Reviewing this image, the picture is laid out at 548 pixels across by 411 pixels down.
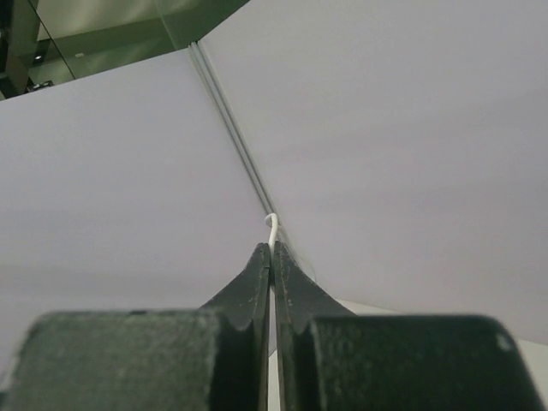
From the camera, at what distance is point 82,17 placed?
2.90m

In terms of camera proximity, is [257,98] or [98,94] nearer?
[98,94]

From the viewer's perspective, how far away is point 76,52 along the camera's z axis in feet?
10.30

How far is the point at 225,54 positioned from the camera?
3.064ft

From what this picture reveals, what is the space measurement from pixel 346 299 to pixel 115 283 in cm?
72.8

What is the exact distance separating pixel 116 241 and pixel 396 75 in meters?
0.74

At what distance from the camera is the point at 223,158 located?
3.399ft

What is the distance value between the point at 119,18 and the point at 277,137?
2669 mm

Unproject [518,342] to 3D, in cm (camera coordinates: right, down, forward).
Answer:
(56.7, 30.8, 77.1)

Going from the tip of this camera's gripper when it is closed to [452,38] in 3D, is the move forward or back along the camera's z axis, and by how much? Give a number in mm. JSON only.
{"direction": "forward", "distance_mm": 420}

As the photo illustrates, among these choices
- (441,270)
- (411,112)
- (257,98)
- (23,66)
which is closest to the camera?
(411,112)

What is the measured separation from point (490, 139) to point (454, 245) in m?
0.27

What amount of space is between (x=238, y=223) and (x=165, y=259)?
0.26 meters

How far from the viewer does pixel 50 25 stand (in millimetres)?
3037

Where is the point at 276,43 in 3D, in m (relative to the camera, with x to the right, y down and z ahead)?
(0.002, -0.405, 0.806)

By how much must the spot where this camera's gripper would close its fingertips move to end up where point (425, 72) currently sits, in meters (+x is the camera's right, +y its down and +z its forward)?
(0.284, -0.277, 0.474)

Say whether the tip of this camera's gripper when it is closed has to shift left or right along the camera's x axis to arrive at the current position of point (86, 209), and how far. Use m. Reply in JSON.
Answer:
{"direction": "left", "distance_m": 0.445}

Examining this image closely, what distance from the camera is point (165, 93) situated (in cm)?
91.5

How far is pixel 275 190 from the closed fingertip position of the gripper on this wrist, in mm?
947

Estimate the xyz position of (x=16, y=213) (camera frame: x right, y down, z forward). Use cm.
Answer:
(-54.5, 0.7, 69.7)

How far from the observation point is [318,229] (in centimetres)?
104.9

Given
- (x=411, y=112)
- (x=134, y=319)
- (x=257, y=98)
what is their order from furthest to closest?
(x=257, y=98) > (x=411, y=112) > (x=134, y=319)

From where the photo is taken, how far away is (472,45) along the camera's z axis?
0.56 meters

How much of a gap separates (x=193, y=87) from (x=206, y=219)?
388mm

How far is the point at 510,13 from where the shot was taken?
0.51 meters

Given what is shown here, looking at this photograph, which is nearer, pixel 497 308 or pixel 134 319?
pixel 134 319

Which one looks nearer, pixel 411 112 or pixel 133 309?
pixel 411 112
